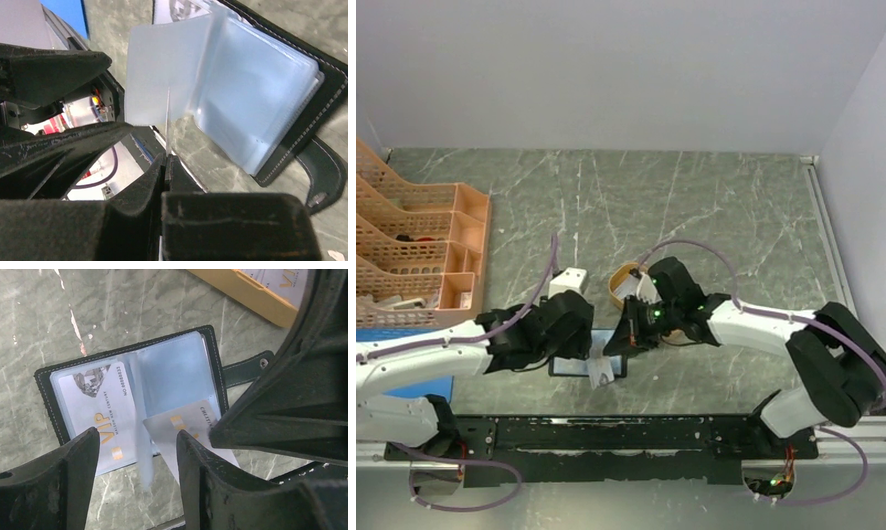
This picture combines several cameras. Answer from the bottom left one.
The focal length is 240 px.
Measured at the fingertips, my distance to the black card holder @ column 51, row 395 is 9cm.
Straight-line range from the fingertips to the orange tray @ column 241, row 294: 14cm.
